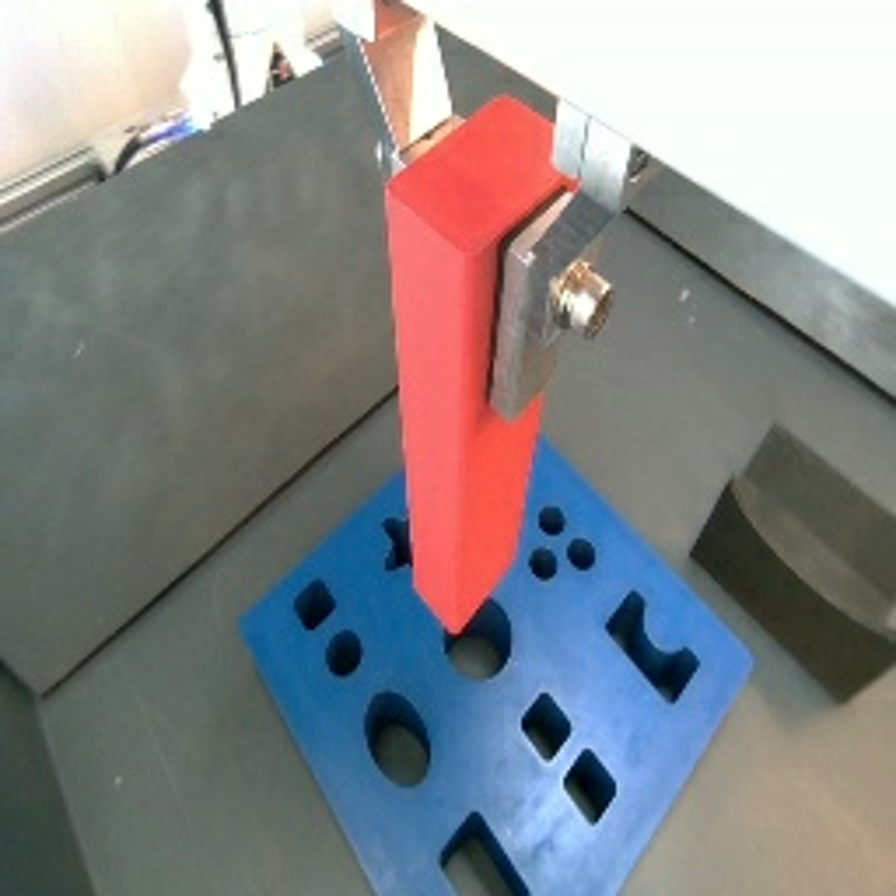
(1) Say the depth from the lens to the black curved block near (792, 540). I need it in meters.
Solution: 0.419 metres
